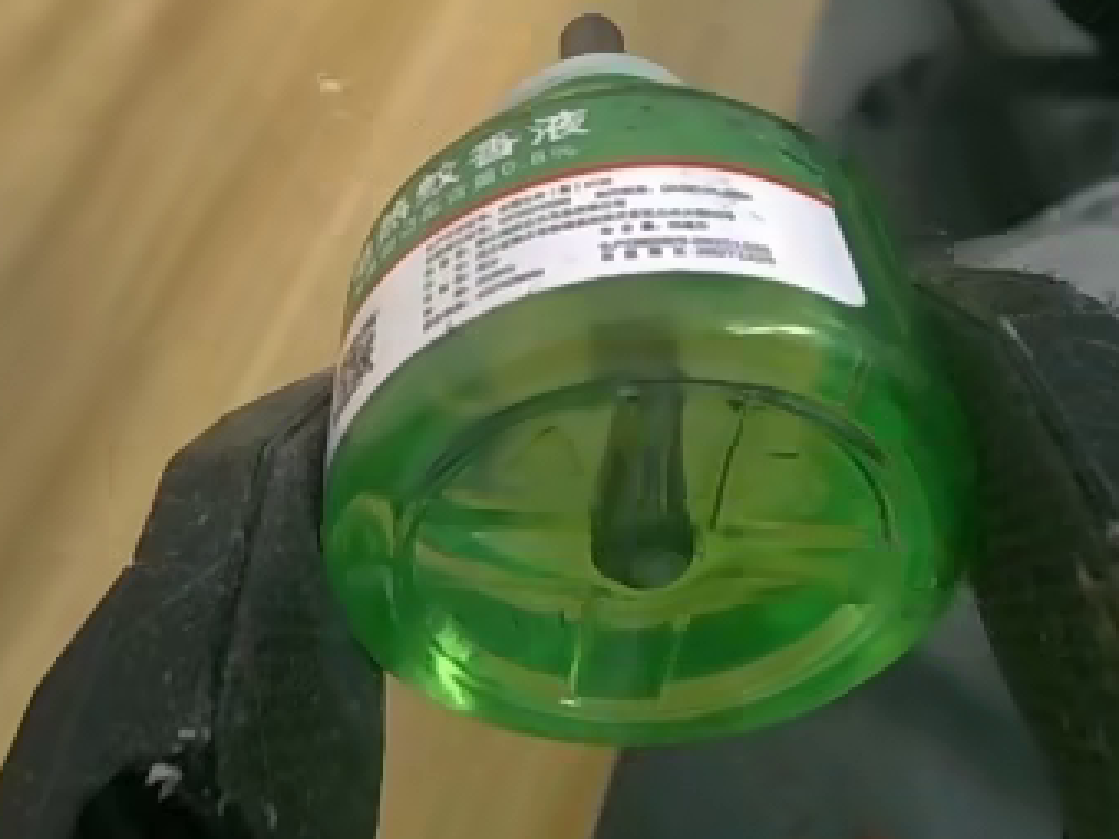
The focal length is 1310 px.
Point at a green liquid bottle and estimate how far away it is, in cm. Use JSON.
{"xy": [628, 414], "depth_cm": 7.9}
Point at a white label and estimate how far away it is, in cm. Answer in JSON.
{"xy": [615, 203], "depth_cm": 8.3}
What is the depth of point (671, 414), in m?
0.08
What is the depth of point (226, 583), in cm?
7.2
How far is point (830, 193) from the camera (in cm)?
9.0
